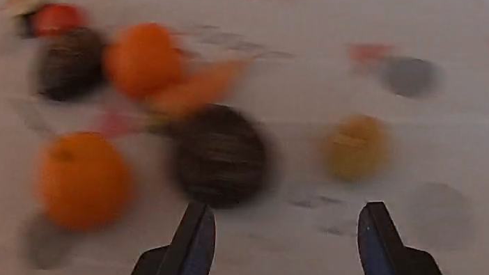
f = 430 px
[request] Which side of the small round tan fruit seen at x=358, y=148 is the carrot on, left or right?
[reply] Left.
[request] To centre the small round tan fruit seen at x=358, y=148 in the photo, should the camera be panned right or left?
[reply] Right.
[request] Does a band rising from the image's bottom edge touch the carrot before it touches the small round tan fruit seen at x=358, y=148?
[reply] No.
